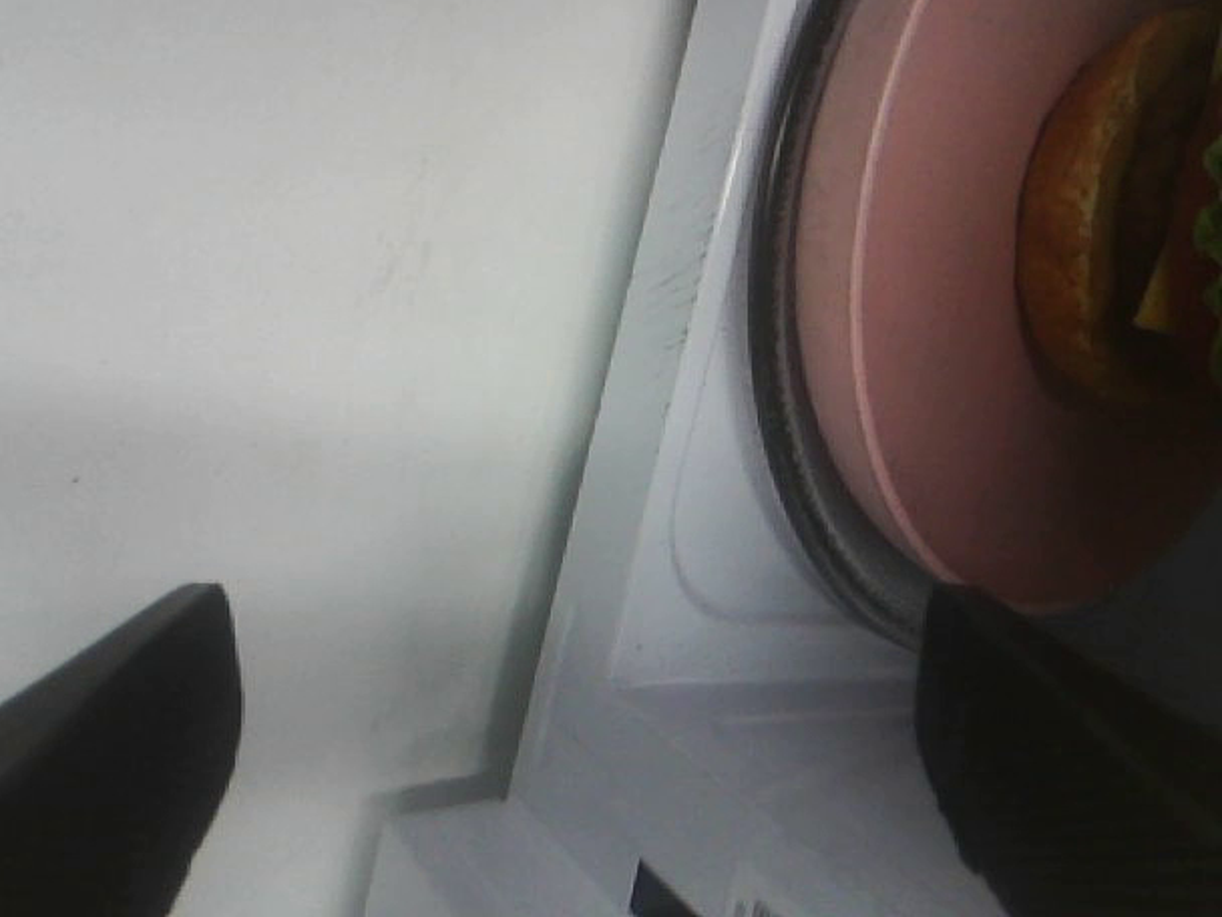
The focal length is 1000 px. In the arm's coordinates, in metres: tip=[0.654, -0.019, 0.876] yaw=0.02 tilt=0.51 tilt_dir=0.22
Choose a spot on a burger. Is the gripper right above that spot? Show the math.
Burger: pixel (1120, 234)
Spot straight below the gripper: (286, 394)
Error right in the image: about 0.202 m
Error up in the image: about 0.035 m
Image right, in the arm's axes = (cos(yaw), sin(yaw)) = (cos(0.02), sin(0.02)) = (1.000, 0.020)
Image up, in the arm's axes = (-sin(yaw), cos(yaw)) = (-0.020, 1.000)
Move = error right * image right + error up * image up = 0.202 * (1.000, 0.020) + 0.035 * (-0.020, 1.000) = (0.201, 0.039) m
Goal = tip + move = (0.654, -0.019) + (0.201, 0.039) = (0.855, 0.020) m
Length of the move = sqrt(0.201^2 + 0.039^2) = 0.205 m
Lined up (within 0.02 m)? 0.205 >= 0.02, so no
